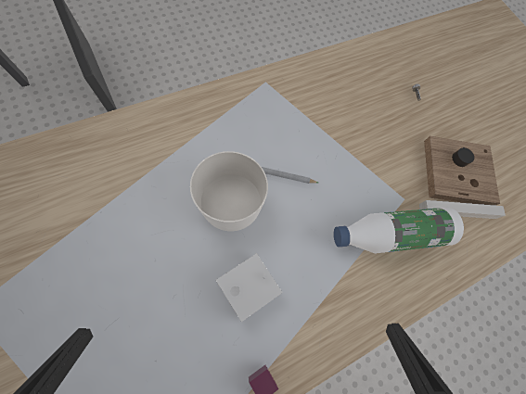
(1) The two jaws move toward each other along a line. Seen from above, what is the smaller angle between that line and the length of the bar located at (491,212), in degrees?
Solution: 2
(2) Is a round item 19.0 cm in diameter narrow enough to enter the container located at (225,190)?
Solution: No.
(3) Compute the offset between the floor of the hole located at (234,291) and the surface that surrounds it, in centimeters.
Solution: 0.3
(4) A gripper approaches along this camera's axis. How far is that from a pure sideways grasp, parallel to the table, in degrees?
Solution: 68
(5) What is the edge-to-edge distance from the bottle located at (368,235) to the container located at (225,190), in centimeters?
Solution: 11.1
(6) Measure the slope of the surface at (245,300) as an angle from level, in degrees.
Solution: 0
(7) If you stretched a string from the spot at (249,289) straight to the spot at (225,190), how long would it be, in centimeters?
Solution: 15.5
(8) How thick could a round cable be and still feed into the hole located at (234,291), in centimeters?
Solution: 1.2
